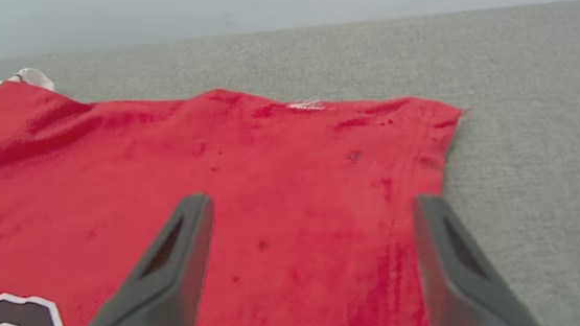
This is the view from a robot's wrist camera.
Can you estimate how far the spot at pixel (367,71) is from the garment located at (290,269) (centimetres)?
Straight line: 17.0 cm.
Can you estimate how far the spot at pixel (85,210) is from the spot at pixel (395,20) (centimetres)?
Straight line: 27.1 cm.
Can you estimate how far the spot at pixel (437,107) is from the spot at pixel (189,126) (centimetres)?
Straight line: 13.2 cm.
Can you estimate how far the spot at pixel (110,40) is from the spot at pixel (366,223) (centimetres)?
Straight line: 50.1 cm.
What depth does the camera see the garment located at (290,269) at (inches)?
The depth is 8.1 in.
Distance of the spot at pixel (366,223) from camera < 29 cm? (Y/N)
Y
